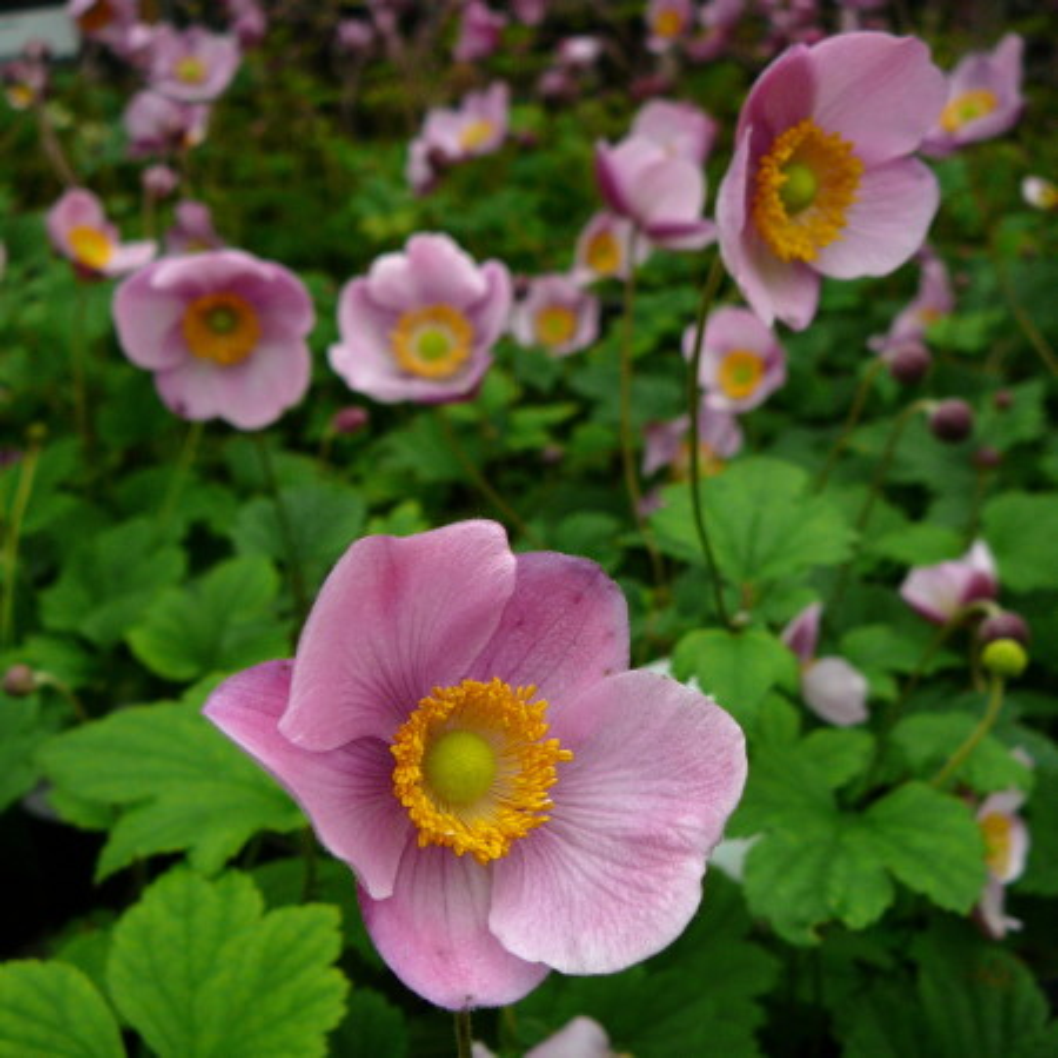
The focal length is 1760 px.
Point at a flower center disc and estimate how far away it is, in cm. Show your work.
Position in the image: (476, 767)
Edges: (454, 852), (499, 680)
Apparent span = sqrt((499 - 454)^2 + (852 - 680)^2) = 178 px
True span ≈ 2.1 cm
Depth = focal length * true span / apparent span = 1760 * 2.1 / 178 = 20.8 cm
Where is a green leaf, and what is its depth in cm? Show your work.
Position in the image: (168, 786)
Edges: (43, 748), (304, 824)
Apparent span = sqrt((304 - 43)^2 + (824 - 748)^2) = 272 px
True span ≈ 4.3 cm
Depth = focal length * true span / apparent span = 1760 * 4.3 / 272 = 27.8 cm
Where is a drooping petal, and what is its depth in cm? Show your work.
Position in the image: (621, 828)
Edges: (551, 965), (690, 690)
Apparent span = sqrt((690 - 551)^2 + (965 - 690)^2) = 308 px
True span ≈ 3.5 cm
Depth = focal length * true span / apparent span = 1760 * 3.5 / 308 = 20.0 cm
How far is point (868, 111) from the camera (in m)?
0.251
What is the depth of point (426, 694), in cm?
20.7
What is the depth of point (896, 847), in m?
0.275
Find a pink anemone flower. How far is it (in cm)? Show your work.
Position in the image: (492, 762)
Edges: (318, 598), (675, 936)
Apparent span = sqrt((675 - 318)^2 + (936 - 598)^2) = 492 px
True span ≈ 5.7 cm
Depth = focal length * true span / apparent span = 1760 * 5.7 / 492 = 20.4 cm
